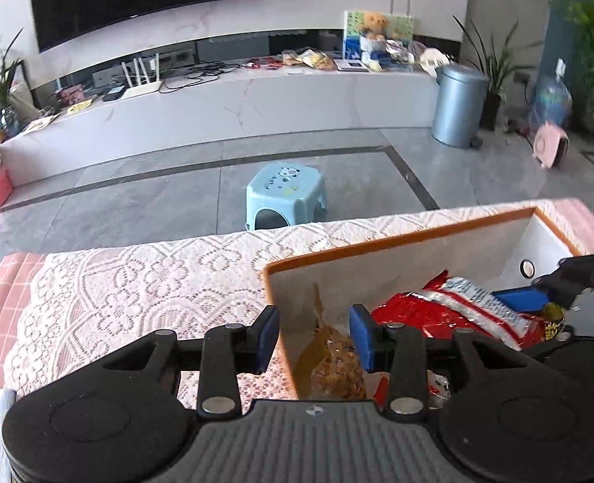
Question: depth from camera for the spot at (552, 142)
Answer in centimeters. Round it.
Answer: Approximately 120 centimeters.

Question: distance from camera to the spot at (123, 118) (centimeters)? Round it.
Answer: Approximately 126 centimeters.

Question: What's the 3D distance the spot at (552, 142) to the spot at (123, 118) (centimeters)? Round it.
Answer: Approximately 214 centimeters.

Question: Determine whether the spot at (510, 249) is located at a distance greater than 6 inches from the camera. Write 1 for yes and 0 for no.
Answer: 1

